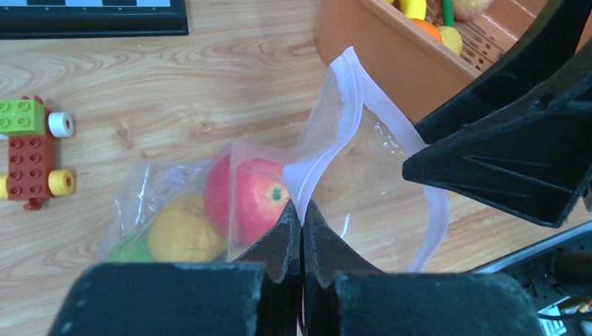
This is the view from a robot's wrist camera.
Estimate the camera's range to pixel [141, 165]. Give it in metres.
Answer: 0.369 m
How long would a straight line from pixel [141, 165] to pixel [39, 155] be? Give it in metres.
Answer: 0.093 m
Give me the direct distance from pixel [69, 16] to pixel [17, 127]. Give it in metres.
Answer: 0.135 m
Which is further off, pixel [17, 127] or pixel [456, 225]?
Answer: Pixel [456, 225]
Distance of pixel [69, 168] relative to pixel [456, 225]? Give it in metres.
Answer: 0.496 m
Estimate the distance from the camera to pixel [39, 155]. Give it in metres.
Answer: 0.323 m
What's the depth to pixel [69, 168]? Give it in metres.
Answer: 0.353 m
